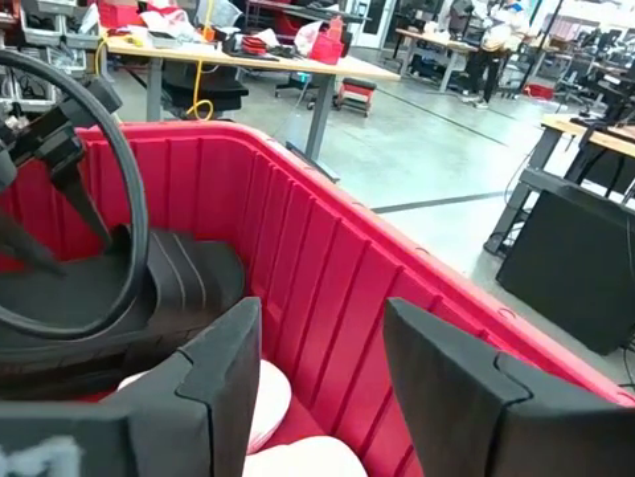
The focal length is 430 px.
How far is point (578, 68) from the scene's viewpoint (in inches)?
213.39

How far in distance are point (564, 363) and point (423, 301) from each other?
0.264ft

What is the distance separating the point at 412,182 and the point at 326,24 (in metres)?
1.301

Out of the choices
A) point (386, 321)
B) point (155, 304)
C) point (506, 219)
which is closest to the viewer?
point (386, 321)

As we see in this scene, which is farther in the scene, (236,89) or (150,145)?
(236,89)

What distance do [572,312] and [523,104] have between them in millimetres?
4816

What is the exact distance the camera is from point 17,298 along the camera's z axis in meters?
0.293

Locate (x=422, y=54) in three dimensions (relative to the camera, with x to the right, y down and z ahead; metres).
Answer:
(1.394, -2.458, 5.870)

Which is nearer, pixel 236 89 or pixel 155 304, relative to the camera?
pixel 155 304

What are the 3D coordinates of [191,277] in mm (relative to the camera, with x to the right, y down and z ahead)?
(-113, 35, 371)

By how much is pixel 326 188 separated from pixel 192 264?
142 mm

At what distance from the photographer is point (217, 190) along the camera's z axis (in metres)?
0.414

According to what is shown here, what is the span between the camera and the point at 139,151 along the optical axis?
1.148 feet

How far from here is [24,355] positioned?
279 millimetres

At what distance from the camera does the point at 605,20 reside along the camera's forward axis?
16.964 ft

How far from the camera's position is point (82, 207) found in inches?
11.56

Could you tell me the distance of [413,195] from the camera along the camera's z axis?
10.207ft
